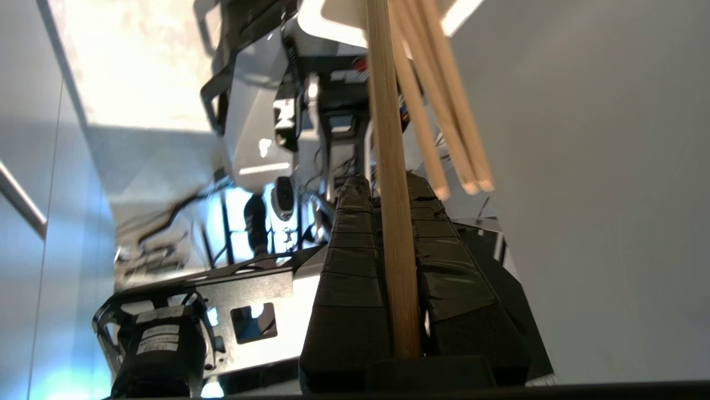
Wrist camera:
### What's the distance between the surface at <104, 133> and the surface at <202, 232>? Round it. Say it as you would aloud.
Two feet

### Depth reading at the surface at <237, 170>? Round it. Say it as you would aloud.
Three feet

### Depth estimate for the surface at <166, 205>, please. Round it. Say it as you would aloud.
Four feet

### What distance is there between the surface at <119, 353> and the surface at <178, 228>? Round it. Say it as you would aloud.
Four feet

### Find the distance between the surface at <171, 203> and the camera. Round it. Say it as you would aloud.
Four feet

